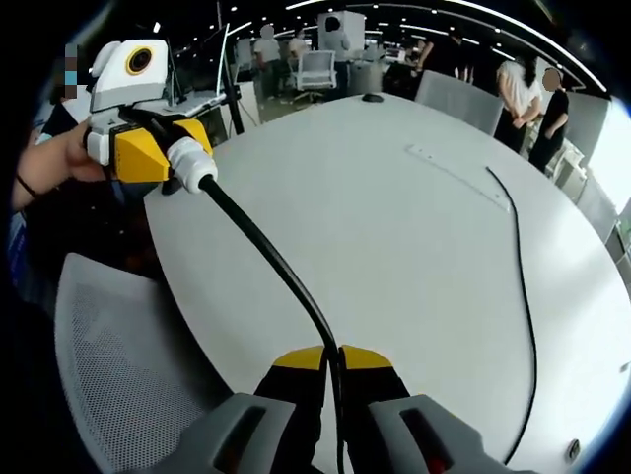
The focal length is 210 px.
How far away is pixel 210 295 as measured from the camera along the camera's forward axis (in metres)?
0.249

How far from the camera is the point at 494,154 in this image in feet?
1.700

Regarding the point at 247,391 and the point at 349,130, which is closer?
the point at 247,391

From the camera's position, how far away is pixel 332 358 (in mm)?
100

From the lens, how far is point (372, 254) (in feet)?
0.933

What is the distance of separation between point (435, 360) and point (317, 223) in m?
0.253

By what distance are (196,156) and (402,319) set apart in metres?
0.251

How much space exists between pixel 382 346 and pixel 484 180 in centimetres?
49.1

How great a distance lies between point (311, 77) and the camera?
1.990m

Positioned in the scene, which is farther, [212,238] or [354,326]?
[212,238]

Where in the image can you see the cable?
(265, 248)

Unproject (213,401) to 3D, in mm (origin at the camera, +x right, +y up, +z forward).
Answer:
(-136, -190, 174)

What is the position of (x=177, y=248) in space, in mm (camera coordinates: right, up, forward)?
(-255, -4, 297)

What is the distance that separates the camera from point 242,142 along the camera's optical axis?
1.690 feet

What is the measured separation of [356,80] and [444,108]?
270.4 centimetres

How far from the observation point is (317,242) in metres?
0.298

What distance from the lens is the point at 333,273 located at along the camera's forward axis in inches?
10.58

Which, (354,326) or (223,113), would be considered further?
(223,113)

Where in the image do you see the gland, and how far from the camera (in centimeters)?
(192, 163), 7.9 centimeters
